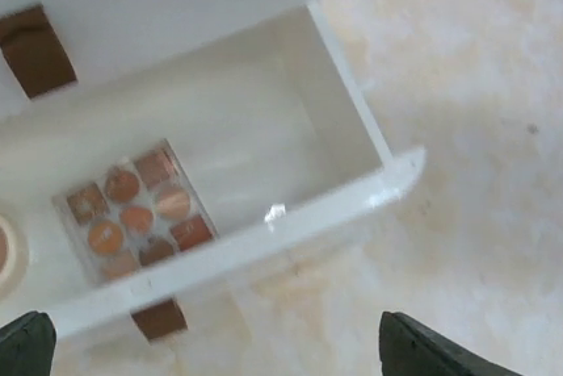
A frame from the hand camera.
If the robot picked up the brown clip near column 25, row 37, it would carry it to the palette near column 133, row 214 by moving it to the right in the frame.
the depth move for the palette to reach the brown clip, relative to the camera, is closer
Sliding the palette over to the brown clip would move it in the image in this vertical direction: up.
